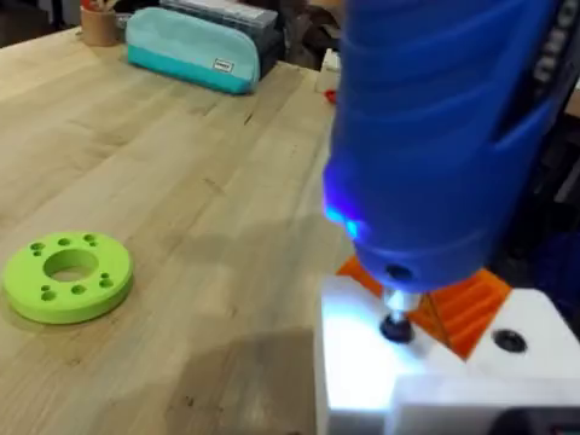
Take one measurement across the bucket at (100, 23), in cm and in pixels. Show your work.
True span ~ 5.5 cm
Edge pixels: (82, 27), (116, 27)
Span in the image = 116 - 82 = 34 px
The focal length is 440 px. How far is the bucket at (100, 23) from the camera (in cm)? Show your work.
Depth = focal length * true span / span in the image = 440 * 5.5 / 34 = 71.2 cm
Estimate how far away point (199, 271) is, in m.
0.380
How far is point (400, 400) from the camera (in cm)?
7.2
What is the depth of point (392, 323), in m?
0.092
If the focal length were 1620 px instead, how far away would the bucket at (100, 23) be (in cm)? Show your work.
Depth = focal length * true span / span in the image = 1620 * 5.5 / 34 = 262.1 cm
